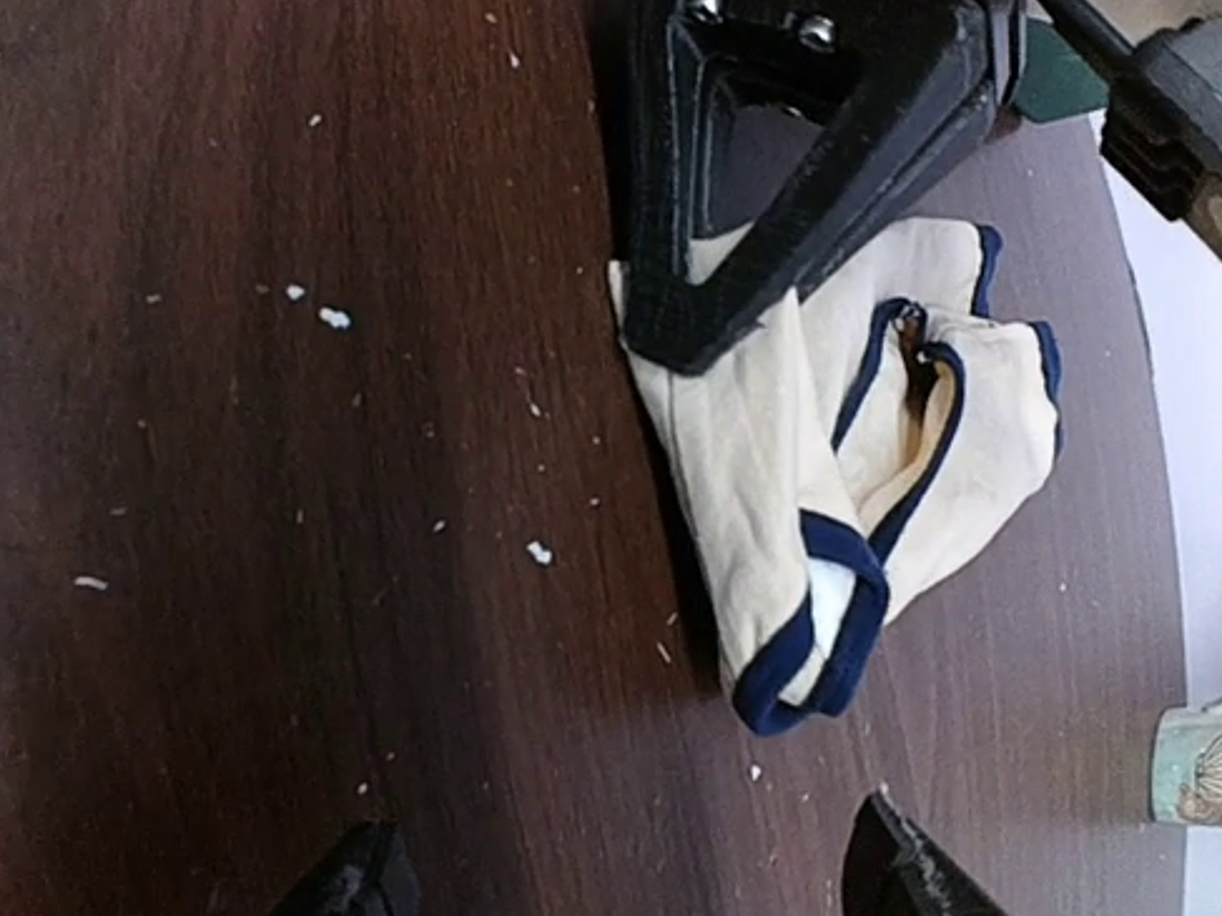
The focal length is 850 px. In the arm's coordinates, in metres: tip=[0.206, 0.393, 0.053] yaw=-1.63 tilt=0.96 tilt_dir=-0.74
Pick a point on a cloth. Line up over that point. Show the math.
Cloth: pixel (876, 392)
Spot straight below the gripper: (467, 819)
Gap right in the image ≈ 0.101 m
Gap up in the image ≈ 0.084 m
Image right, in the arm's axes = (cos(yaw), sin(yaw)) = (cos(-1.63), sin(-1.63)) = (-0.059, -0.998)
Image up, in the arm's axes = (-sin(yaw), cos(yaw)) = (0.998, -0.059)
Move = gap right · image right + gap up · image up = 0.101 · (-0.059, -0.998) + 0.084 · (0.998, -0.059) = (0.078, -0.106) m
Target = tip + move = (0.206, 0.393) + (0.078, -0.106) = (0.284, 0.287) m
Distance to move = √(0.078² + (-0.106)²) = 0.132 m
Lined up before the move (within 0.02 m)? 0.132 ≥ 0.02, so no
